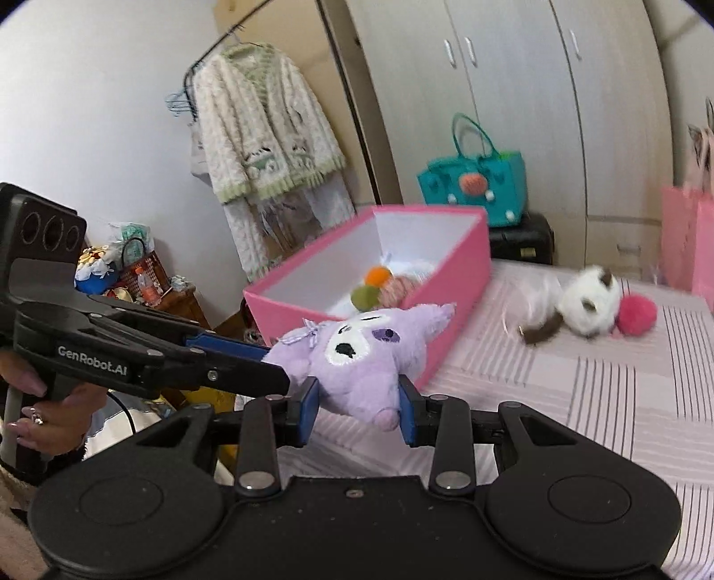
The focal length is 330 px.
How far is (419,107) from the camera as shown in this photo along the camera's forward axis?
999 mm

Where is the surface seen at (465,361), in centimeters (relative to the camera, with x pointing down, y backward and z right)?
(5.8, -36.0, 12.6)

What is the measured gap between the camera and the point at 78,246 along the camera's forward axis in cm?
16.9

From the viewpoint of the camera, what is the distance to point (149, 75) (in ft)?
3.691

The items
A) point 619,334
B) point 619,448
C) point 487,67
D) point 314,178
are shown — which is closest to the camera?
point 619,448

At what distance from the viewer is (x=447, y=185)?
939 millimetres

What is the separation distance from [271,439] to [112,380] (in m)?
0.083

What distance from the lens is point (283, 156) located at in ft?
3.777

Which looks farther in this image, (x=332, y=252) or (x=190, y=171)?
(x=190, y=171)

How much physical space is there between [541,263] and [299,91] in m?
1.110

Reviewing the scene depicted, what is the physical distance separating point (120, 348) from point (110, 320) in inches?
1.84

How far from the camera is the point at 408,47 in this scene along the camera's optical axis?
872 mm

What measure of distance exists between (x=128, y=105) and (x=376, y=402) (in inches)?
70.93

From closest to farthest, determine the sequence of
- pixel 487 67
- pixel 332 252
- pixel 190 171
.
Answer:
pixel 332 252
pixel 487 67
pixel 190 171

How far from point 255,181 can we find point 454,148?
72.5cm

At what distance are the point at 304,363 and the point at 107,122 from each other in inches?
67.59

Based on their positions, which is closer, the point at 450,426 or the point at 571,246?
the point at 450,426

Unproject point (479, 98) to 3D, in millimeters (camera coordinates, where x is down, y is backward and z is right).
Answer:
(-700, -880, 415)

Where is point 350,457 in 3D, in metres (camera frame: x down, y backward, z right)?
(0.138, -0.292, -0.003)

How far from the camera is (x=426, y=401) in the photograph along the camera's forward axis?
110 mm

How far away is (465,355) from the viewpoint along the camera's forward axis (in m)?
0.367

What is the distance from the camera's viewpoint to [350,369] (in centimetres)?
13.9

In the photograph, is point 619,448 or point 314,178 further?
point 314,178
